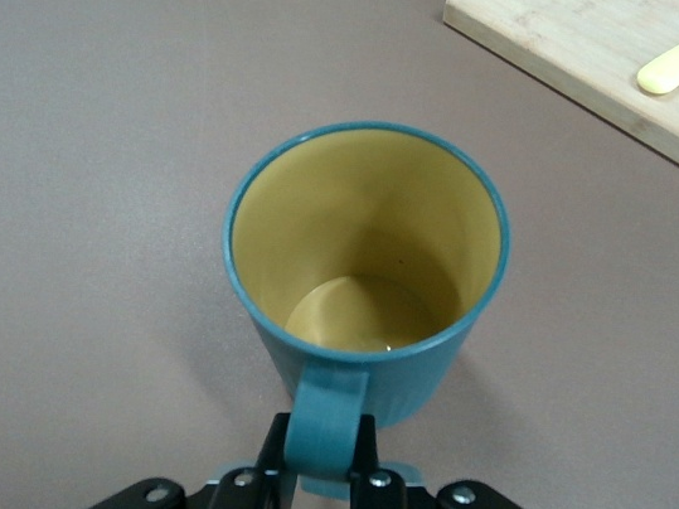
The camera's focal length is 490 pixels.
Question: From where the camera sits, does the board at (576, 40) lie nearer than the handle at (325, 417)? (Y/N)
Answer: N

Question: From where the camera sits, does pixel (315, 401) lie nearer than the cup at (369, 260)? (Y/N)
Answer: Y

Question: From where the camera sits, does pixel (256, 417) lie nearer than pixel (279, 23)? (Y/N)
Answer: Y

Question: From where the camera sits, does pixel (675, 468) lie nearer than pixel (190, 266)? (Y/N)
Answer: Y

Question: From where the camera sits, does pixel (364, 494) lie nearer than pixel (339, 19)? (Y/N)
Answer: Y

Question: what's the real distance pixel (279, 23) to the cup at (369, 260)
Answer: 21.8 cm

